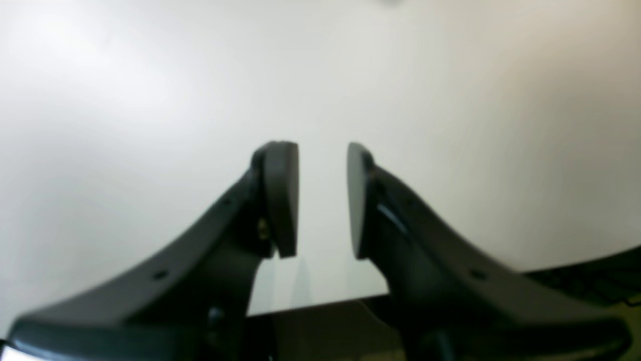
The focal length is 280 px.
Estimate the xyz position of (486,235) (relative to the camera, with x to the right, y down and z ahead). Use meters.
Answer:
(0.124, 0.041, 0.204)

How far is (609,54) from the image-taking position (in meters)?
0.21

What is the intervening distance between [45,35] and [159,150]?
0.397ft

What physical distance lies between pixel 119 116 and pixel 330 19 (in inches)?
6.68

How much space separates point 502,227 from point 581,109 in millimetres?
111

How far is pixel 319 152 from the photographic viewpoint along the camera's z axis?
7.95 inches

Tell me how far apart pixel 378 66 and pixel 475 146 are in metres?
0.09

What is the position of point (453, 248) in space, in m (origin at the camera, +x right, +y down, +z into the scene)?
(0.030, 0.016, 0.062)

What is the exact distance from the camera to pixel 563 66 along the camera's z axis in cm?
20.8

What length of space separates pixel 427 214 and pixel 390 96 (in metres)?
0.15

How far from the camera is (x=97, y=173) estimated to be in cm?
19.7

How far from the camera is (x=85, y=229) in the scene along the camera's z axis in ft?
0.64

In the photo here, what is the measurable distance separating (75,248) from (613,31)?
0.44 metres

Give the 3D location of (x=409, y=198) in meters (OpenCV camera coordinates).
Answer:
(0.027, 0.005, 0.082)

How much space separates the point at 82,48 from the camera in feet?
0.65

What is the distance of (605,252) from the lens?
0.677ft

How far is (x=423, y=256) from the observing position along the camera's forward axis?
2.47 inches

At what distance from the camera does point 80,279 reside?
19.5 cm
